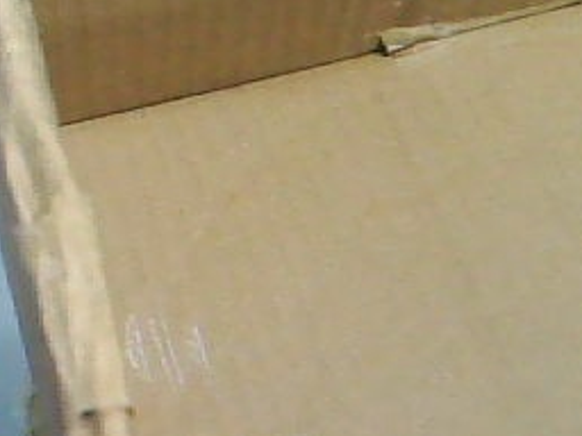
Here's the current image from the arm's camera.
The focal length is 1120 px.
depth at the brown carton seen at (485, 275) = 32.1 cm
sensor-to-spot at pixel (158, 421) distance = 28.7 cm
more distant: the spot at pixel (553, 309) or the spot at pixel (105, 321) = the spot at pixel (553, 309)
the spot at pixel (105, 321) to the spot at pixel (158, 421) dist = 19.2 cm
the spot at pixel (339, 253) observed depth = 32.0 cm
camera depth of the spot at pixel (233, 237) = 32.2 cm
